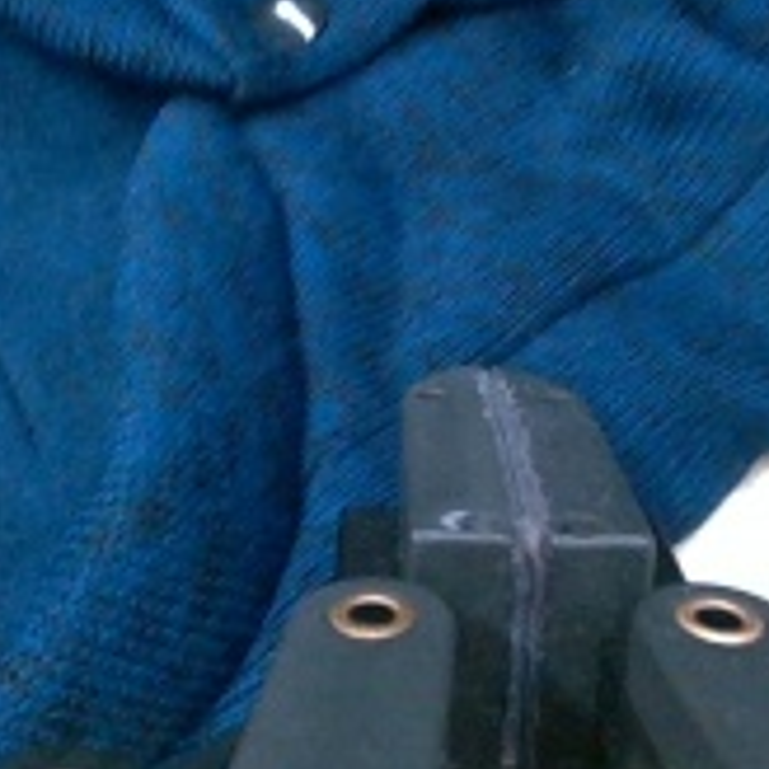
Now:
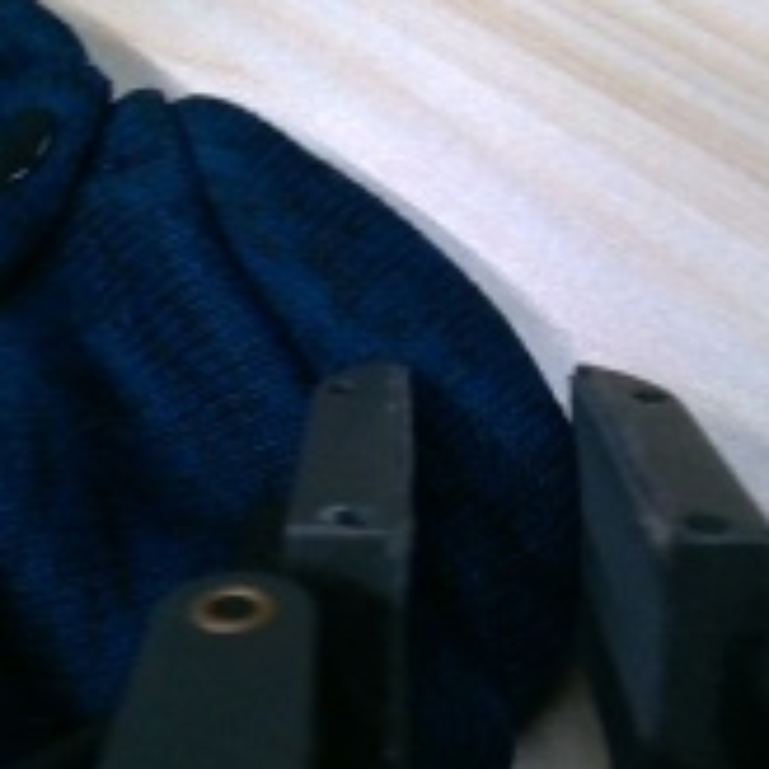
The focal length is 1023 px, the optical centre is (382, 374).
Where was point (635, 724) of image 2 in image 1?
on the gripper
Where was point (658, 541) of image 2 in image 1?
on the gripper
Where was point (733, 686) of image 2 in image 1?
on the gripper
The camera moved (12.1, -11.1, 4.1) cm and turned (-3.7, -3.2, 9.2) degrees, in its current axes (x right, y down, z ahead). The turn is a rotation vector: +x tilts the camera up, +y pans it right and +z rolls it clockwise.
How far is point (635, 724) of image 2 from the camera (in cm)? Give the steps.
In image 1: it moves with the camera, so can't triangulate
Depth ≈ 7.6 cm
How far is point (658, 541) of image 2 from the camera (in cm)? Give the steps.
In image 1: it moves with the camera, so can't triangulate
Depth ≈ 7.1 cm
